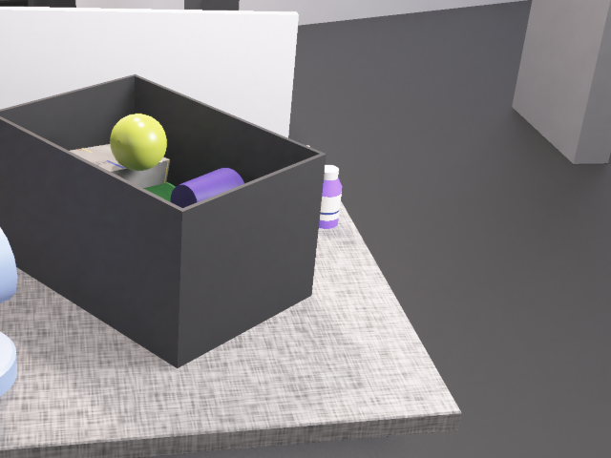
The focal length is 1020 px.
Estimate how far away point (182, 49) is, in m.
2.012
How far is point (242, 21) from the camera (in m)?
2.012
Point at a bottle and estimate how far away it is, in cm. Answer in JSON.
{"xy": [330, 198], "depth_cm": 161.6}
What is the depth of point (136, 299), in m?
1.287
